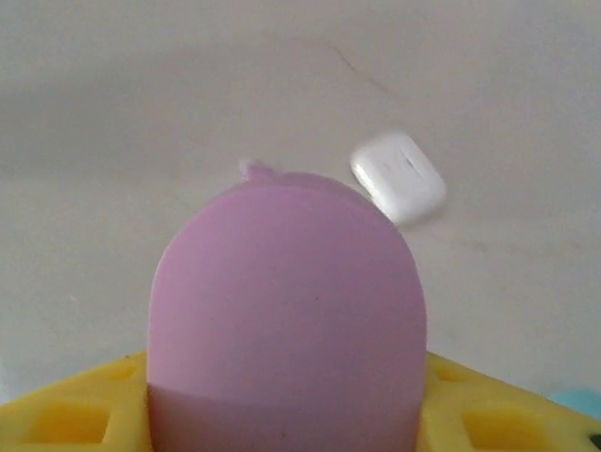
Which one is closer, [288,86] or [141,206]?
[141,206]

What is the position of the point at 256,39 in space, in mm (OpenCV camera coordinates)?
(-34, -145, 380)

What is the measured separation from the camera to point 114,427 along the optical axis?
0.214 feet

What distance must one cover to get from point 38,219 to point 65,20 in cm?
17.9

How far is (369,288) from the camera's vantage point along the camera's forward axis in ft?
0.220

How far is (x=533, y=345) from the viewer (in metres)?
0.288

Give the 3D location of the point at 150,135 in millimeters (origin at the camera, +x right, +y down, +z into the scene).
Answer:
(-106, -64, 345)

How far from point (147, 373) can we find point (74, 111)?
332mm

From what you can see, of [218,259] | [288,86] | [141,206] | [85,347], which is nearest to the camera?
[218,259]

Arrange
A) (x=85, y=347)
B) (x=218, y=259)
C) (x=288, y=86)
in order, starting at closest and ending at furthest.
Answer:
(x=218, y=259) < (x=85, y=347) < (x=288, y=86)

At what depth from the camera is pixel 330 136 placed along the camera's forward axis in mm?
344

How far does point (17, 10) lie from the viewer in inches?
15.55

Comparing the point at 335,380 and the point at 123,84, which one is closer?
the point at 335,380

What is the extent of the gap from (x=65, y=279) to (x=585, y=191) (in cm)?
33.5

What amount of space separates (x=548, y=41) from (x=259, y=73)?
0.222 metres

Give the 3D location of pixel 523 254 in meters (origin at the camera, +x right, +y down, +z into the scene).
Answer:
(0.135, 0.017, 0.310)

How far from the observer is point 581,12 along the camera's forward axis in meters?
0.391

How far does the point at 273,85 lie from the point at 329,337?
0.318 metres

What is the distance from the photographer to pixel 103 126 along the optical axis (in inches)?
13.69

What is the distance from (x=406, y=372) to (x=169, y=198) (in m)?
0.277

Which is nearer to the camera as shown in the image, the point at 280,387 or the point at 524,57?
the point at 280,387

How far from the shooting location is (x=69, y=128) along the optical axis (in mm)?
347

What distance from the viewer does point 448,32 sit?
38.2 cm
